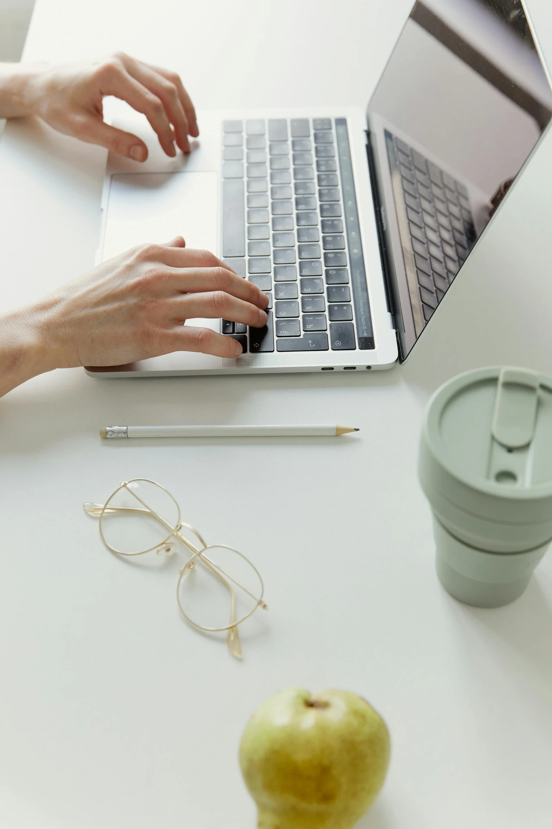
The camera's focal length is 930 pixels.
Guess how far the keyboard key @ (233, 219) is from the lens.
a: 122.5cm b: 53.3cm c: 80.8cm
c: 80.8cm
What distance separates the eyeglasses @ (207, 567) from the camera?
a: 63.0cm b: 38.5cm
a: 63.0cm
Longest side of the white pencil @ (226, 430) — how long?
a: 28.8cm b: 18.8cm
b: 18.8cm
